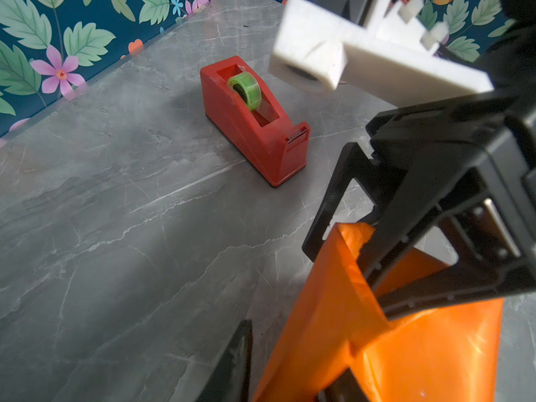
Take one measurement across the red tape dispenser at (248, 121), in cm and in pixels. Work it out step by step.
True size ≈ 7.8 cm
Edges: (229, 140), (275, 97)
Apparent size = sqrt((275 - 229)^2 + (140 - 97)^2) = 63 px
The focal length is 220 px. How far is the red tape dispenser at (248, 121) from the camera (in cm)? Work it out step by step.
Distance = focal length * true size / apparent size = 220 * 7.8 / 63 = 27.2 cm
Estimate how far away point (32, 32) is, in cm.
27.5
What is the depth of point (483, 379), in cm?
10.4
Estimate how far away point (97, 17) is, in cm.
33.0
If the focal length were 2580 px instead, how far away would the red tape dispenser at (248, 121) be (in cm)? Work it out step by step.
Distance = focal length * true size / apparent size = 2580 * 7.8 / 63 = 319.4 cm
